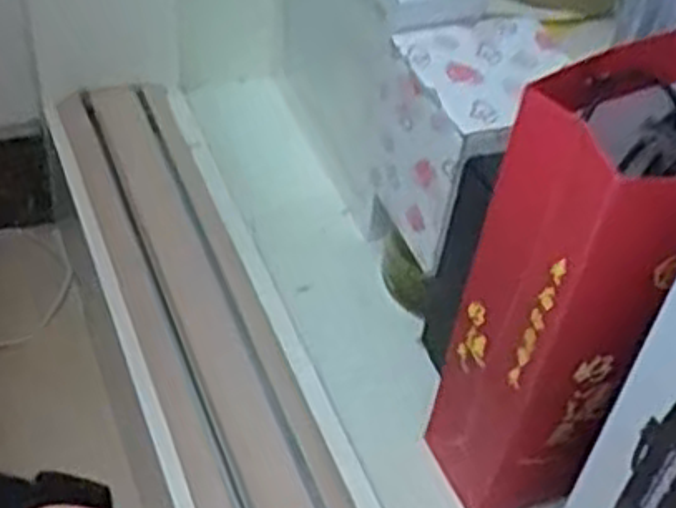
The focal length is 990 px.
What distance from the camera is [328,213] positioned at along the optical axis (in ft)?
2.140

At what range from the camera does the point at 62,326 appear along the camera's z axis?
73.8 centimetres

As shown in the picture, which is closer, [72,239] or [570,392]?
[570,392]

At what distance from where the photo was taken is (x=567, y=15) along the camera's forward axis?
59.4 centimetres

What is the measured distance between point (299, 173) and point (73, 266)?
195 millimetres

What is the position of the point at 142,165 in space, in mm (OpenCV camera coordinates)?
(-143, -65, 724)

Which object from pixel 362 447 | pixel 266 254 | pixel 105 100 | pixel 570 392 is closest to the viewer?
pixel 570 392

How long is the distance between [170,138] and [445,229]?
25.0cm

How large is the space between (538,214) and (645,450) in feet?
0.330

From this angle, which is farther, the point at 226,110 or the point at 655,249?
the point at 226,110

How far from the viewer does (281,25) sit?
0.718 m

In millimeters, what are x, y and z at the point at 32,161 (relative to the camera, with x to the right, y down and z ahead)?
(-236, -71, 760)

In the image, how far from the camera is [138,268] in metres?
0.733

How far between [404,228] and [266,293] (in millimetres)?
109

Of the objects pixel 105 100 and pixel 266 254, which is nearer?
pixel 266 254

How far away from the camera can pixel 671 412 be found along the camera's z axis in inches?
14.36

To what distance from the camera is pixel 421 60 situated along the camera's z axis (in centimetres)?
53.0

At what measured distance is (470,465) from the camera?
505 millimetres

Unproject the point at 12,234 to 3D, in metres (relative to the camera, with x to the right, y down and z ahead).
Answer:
(-0.260, -0.016, 0.782)

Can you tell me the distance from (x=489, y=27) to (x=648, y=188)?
8.76 inches

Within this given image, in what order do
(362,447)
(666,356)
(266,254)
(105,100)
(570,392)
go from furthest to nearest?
(105,100) > (266,254) > (362,447) > (570,392) > (666,356)

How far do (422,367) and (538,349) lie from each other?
0.162 meters

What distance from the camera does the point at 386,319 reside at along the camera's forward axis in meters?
0.604
